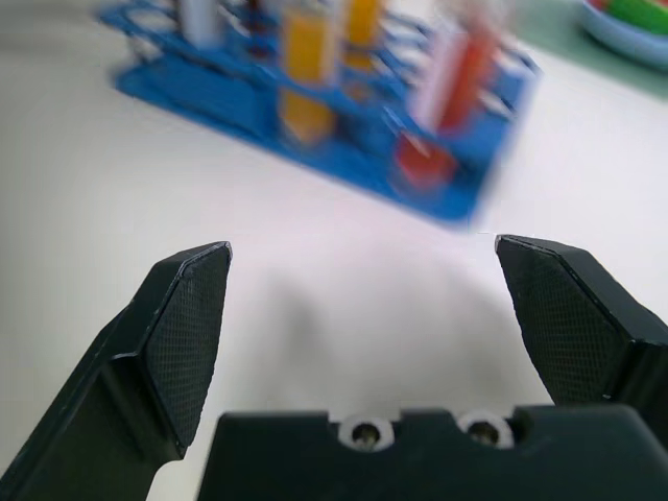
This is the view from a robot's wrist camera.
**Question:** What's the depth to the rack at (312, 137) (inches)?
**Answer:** Roughly 8.6 inches.

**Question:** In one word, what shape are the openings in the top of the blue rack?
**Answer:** Round

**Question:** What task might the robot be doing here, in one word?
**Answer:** Grasping

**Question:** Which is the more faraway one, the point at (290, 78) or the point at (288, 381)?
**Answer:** The point at (290, 78) is more distant.

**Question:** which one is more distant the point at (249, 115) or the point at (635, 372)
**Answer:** The farther one is the point at (249, 115).

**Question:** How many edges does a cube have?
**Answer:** A cube has twelve edges.

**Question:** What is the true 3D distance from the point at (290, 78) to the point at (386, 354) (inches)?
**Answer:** Somewhere around 5.4 inches.

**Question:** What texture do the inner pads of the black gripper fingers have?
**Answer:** A fine mesh-like texture

